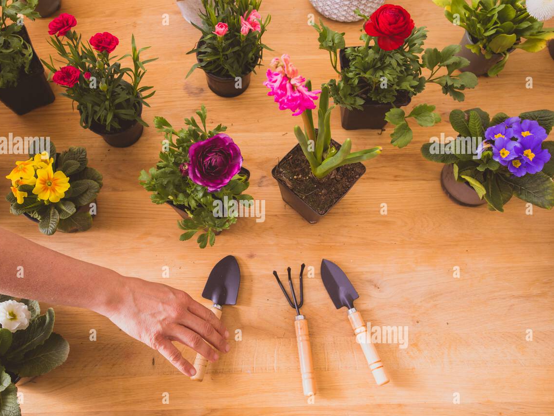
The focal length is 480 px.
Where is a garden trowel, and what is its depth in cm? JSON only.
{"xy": [219, 297], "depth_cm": 67.7}
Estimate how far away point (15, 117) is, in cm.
78.6
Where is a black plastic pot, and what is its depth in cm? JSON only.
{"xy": [299, 201], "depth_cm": 65.7}
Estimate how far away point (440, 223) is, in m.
0.701
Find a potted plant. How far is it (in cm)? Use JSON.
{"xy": [314, 148], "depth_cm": 63.7}
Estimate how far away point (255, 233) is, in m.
0.712
